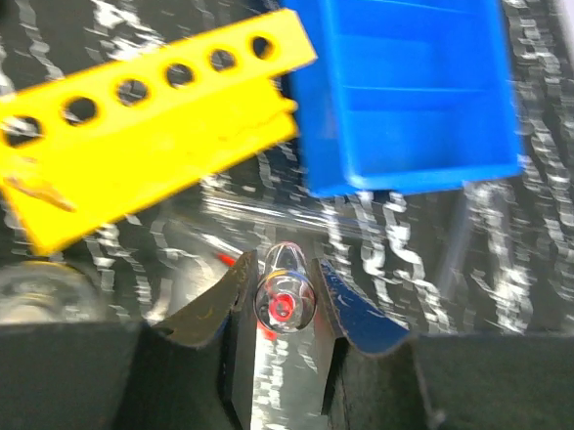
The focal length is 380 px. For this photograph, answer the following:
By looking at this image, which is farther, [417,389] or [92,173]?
[92,173]

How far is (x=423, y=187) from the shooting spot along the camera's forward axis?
1.074 ft

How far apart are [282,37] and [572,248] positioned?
1.614ft

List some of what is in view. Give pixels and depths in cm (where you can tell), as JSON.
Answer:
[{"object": "thin clear test tube", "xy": [287, 299]}, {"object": "yellow holed rack", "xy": [146, 123], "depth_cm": 23.9}]

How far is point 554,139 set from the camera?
51.9 centimetres

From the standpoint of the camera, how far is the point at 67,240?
0.29 metres

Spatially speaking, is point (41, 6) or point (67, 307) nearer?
point (67, 307)

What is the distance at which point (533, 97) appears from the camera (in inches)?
20.11

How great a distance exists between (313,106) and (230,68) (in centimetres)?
8.7

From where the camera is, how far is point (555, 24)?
546 millimetres

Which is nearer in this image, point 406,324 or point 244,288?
point 244,288

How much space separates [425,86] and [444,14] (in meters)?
0.08

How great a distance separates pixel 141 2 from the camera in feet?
1.09

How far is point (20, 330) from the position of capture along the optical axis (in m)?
0.03

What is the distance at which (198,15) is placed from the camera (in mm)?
349

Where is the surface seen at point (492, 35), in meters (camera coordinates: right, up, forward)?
(0.201, 0.176, 0.367)

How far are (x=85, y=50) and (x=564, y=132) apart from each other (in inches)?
23.61

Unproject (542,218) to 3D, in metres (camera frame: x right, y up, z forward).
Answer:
(0.338, -0.005, 0.493)
